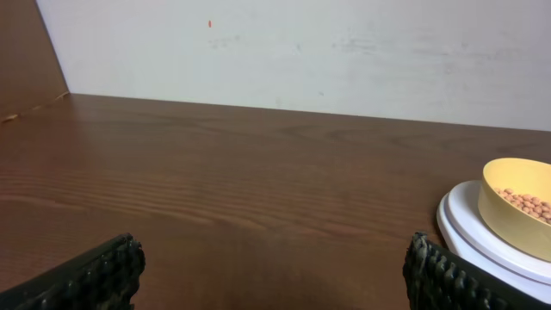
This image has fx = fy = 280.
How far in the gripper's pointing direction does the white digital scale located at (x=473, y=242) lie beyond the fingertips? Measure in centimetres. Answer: 13.6 centimetres
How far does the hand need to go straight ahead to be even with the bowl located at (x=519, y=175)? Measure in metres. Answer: 0.201 metres
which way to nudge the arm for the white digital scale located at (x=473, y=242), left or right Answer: right
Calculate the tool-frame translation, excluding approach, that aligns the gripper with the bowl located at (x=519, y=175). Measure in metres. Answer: right 0.273 metres, down 0.085 metres
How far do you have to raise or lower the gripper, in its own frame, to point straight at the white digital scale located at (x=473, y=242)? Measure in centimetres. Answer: down 12.4 centimetres
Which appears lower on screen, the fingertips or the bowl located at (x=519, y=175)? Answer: the fingertips
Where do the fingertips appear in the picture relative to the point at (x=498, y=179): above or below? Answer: below
